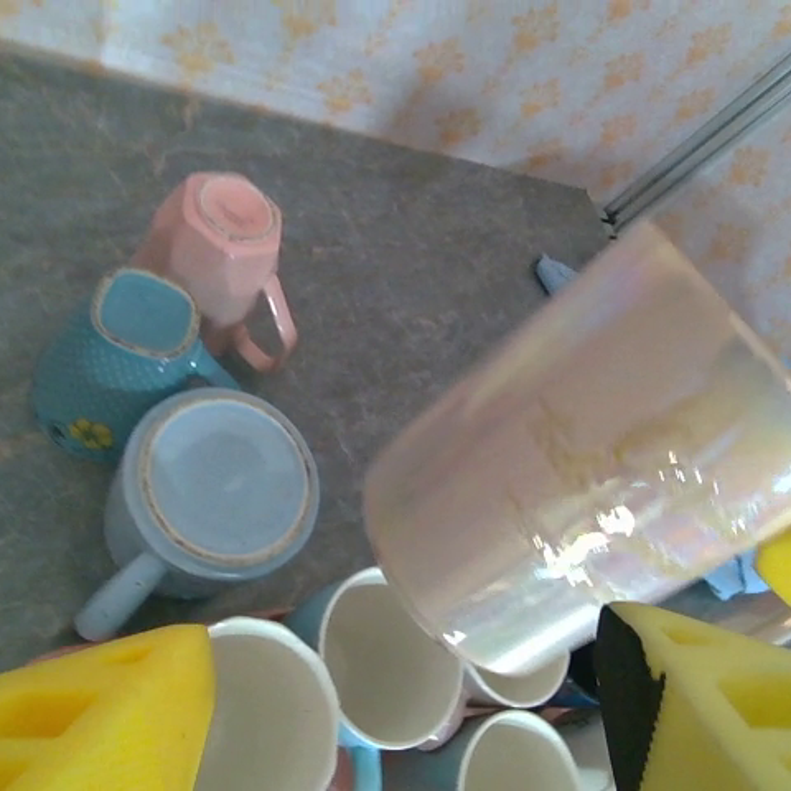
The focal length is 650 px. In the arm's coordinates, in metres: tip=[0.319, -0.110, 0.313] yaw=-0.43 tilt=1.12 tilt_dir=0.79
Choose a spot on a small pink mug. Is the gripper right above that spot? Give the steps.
Small pink mug: pixel (213, 239)
Spot straight below the gripper: (50, 749)
Offset right in the picture ~ 0.003 m
Offset up in the picture ~ 0.241 m
Picture right, in the arm's axes = (cos(yaw), sin(yaw)) = (cos(-0.43), sin(-0.43)) = (0.909, -0.417)
Picture up, in the arm's axes = (-sin(yaw), cos(yaw)) = (0.417, 0.909)
Move = offset right * picture right + offset up * picture up = 0.003 * (0.909, -0.417) + 0.241 * (0.417, 0.909) = (0.103, 0.218) m
New position = tip + move = (0.319, -0.110) + (0.103, 0.218) = (0.422, 0.108) m
Distance to move = sqrt(0.103**2 + 0.218**2) = 0.241 m
Lined up (within 0.02 m)? 0.241 >= 0.02, so no
